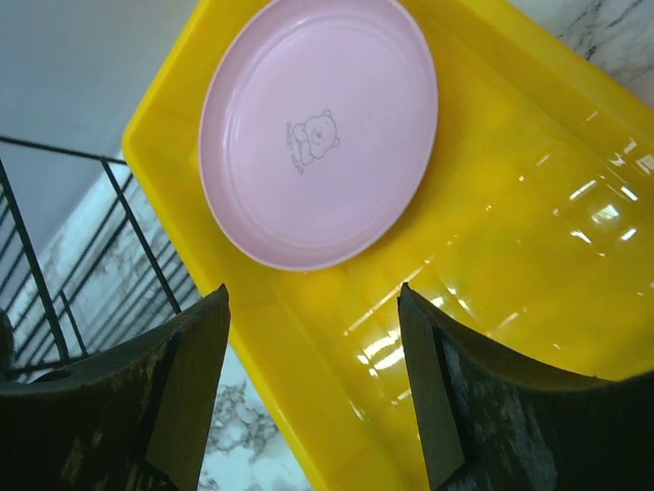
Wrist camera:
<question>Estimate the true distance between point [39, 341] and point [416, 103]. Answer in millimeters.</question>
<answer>571</answer>
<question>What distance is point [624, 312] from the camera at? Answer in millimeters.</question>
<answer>208</answer>
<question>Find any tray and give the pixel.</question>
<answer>[491, 235]</answer>
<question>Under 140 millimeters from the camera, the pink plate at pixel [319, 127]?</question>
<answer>no</answer>
